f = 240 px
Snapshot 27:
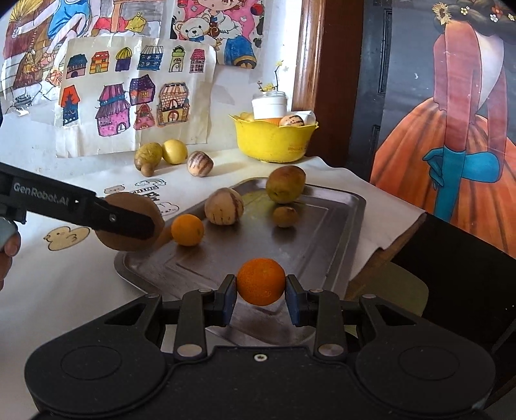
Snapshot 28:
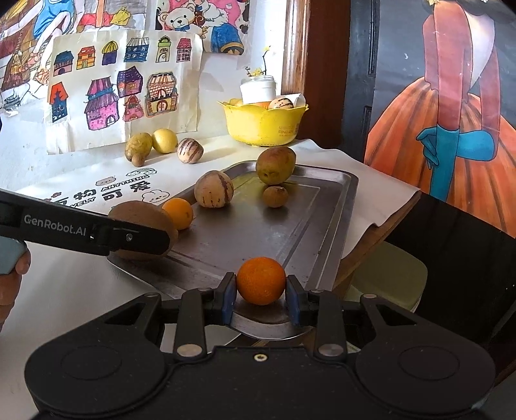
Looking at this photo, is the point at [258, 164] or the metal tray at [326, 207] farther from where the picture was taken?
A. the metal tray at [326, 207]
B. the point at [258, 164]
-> B
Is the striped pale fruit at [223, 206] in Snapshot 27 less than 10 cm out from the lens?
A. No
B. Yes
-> A
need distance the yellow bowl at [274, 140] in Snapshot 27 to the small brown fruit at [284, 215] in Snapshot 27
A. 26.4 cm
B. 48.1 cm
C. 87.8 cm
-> A
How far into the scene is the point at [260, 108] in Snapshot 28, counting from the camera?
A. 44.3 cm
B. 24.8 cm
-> A
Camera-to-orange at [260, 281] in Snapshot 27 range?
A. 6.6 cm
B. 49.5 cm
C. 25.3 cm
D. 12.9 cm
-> D
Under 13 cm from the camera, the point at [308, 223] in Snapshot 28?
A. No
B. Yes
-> A
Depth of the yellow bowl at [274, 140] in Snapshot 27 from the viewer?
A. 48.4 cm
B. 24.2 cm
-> A
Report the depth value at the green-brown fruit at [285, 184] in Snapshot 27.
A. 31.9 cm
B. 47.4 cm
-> A
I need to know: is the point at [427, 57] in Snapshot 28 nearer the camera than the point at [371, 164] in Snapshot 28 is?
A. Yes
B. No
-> A
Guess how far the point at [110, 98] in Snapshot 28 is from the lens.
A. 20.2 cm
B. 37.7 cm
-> B
